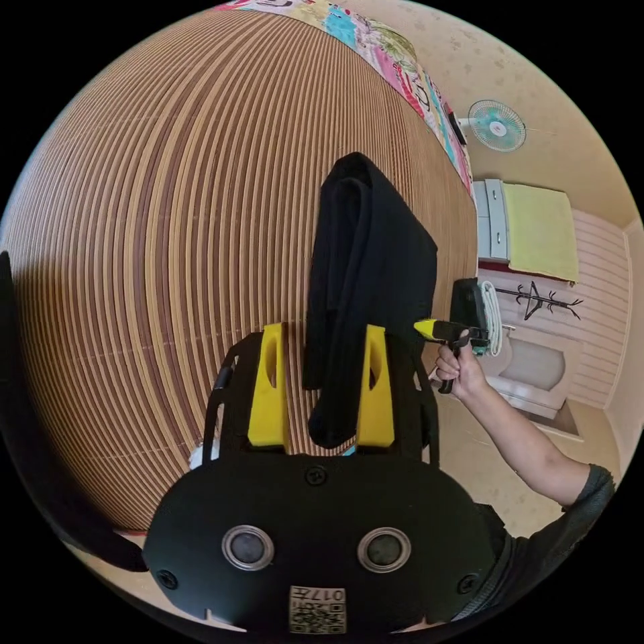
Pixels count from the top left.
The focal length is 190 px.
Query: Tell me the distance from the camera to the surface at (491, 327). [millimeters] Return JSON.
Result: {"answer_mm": 789}
